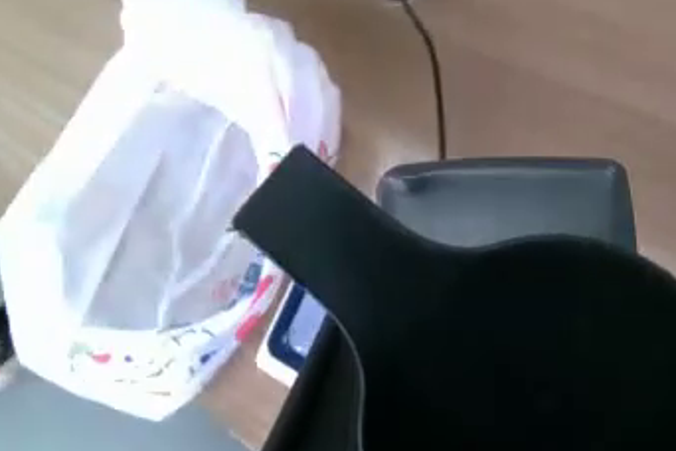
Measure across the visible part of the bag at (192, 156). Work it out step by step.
Actual size ~ 30.5 cm
Opposite edges: (65, 387), (269, 18)
Size in pixels = sqrt((269 - 65)**2 + (387 - 18)**2) = 422 px
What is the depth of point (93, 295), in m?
0.56
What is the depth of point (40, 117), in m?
0.68
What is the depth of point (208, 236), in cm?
54.5
